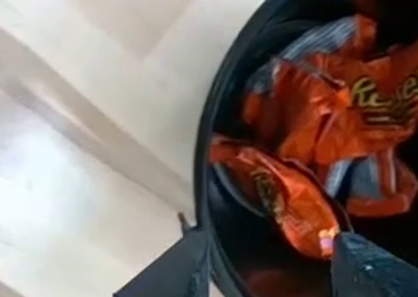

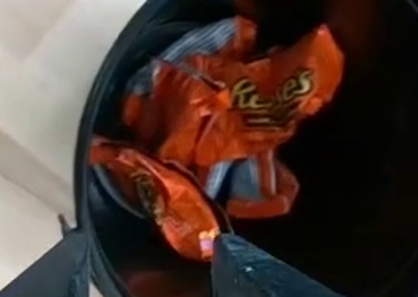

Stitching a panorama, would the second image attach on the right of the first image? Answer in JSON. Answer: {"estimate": "yes"}
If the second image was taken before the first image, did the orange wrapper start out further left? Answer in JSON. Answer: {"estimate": "yes"}
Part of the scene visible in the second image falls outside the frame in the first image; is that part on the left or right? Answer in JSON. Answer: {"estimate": "right"}
